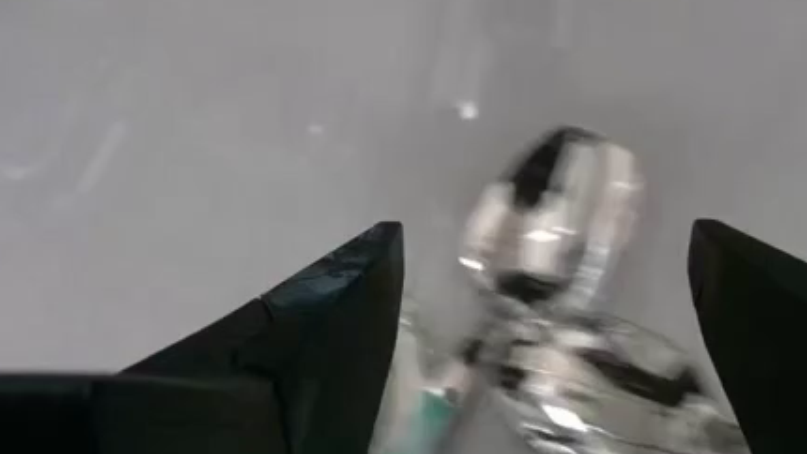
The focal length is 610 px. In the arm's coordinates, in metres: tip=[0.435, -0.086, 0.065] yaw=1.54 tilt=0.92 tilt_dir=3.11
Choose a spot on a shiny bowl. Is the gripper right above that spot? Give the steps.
Shiny bowl: at (552, 205)
Where the gripper would land: (523, 341)
Offset right in the picture ≈ 0.009 m
Offset up in the picture ≈ 0.037 m
Picture right, in the arm's axes = (cos(yaw), sin(yaw)) = (cos(1.54), sin(1.54)) = (0.031, 1.000)
Picture up, in the arm's axes = (-sin(yaw), cos(yaw)) = (-1.000, 0.031)
Move = offset right × picture right + offset up × picture up = 0.009 × (0.031, 1.000) + 0.037 × (-1.000, 0.031) = (-0.037, 0.010) m
New position = tip + move = (0.435, -0.086) + (-0.037, 0.010) = (0.398, -0.076) m
Length of the move = √((-0.037)² + 0.010²) = 0.038 m
Lined up (within 0.02 m)? 0.038 ≥ 0.02, so no
